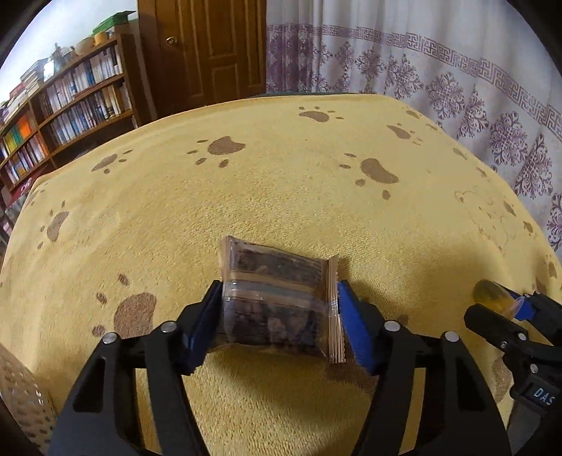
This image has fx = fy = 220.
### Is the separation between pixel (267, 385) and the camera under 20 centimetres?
yep

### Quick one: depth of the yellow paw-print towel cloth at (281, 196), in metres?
0.175

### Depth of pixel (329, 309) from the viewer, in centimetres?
11.1

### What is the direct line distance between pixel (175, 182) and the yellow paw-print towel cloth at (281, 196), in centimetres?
10.1

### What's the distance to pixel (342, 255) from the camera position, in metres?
0.142

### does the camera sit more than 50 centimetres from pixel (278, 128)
nope

